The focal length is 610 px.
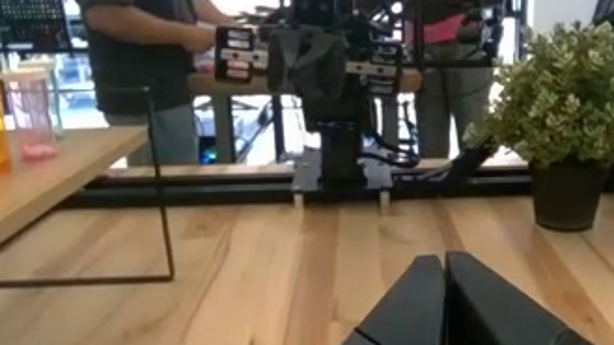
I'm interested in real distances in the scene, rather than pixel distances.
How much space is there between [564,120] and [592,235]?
0.506ft

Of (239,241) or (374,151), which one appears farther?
(374,151)

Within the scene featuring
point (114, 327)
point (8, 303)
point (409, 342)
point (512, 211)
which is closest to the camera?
point (409, 342)

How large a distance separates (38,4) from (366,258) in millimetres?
4323

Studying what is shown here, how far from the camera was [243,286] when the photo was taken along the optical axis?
562 millimetres

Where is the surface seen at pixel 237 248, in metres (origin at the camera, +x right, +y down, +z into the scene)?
(-0.070, 0.081, 0.651)

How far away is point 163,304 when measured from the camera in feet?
1.778

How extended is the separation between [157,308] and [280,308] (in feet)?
0.348

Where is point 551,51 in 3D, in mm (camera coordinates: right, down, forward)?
(246, -122, 583)

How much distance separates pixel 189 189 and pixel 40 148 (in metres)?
0.364

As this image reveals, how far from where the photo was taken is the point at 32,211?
0.363m

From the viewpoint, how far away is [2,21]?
14.302 feet

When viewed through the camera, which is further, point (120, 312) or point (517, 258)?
point (517, 258)

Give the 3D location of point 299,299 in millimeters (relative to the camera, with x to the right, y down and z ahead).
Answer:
(-5, 110, 530)

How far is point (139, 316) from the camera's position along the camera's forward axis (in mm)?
523

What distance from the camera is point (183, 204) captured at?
79.7cm

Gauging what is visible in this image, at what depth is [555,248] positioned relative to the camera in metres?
0.594

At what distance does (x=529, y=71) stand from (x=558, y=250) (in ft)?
0.609

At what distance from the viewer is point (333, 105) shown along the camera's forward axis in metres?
0.737

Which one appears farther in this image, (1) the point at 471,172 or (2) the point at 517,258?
(1) the point at 471,172

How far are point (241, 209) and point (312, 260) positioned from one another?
0.185m

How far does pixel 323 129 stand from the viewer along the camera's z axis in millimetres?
761

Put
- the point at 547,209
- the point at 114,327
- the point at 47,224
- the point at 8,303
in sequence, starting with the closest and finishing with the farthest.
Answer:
1. the point at 114,327
2. the point at 8,303
3. the point at 547,209
4. the point at 47,224
